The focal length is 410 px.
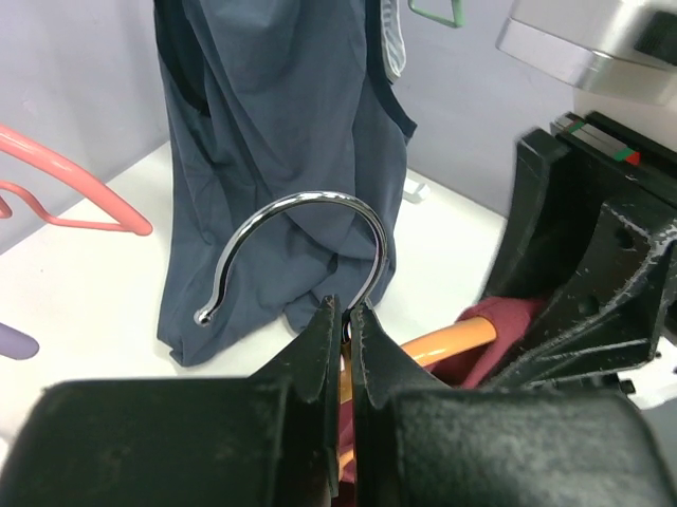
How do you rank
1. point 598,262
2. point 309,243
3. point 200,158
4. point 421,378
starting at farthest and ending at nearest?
1. point 309,243
2. point 200,158
3. point 598,262
4. point 421,378

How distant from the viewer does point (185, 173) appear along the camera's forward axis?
535mm

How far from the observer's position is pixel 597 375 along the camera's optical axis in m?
0.192

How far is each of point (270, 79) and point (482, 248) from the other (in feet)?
1.371

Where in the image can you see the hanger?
[450,346]

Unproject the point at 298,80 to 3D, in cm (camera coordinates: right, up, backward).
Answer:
(-4.8, 18.6, -44.2)

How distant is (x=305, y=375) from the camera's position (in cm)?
8.0

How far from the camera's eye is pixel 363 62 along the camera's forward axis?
390mm

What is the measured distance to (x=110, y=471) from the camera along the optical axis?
30 mm

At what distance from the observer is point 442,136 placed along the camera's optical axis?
2.349ft

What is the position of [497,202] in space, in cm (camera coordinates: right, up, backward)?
(26.8, 9.1, -72.0)

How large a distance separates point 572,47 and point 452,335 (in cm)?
10.6

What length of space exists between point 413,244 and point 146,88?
0.524 metres

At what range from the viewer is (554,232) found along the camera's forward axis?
17.4 centimetres

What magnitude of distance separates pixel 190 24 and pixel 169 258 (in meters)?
0.301

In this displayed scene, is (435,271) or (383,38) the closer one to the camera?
(383,38)

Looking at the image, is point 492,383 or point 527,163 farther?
point 492,383

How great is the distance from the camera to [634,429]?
1.24 inches
